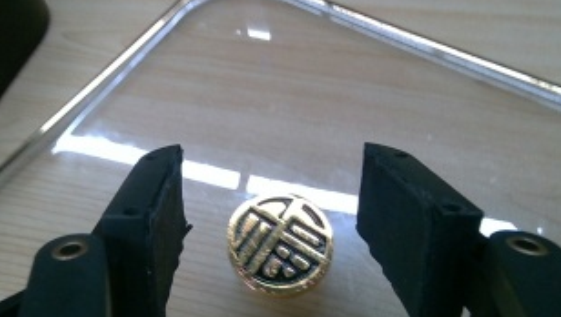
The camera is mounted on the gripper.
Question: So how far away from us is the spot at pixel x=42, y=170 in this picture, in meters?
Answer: 0.171 meters

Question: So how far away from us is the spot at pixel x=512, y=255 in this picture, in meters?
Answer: 0.068 meters

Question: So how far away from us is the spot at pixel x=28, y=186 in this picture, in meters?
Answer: 0.167 meters

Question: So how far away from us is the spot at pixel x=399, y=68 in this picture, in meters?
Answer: 0.194 meters

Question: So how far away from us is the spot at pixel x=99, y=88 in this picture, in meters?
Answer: 0.194 meters

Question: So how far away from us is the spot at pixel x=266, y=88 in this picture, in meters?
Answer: 0.191 meters

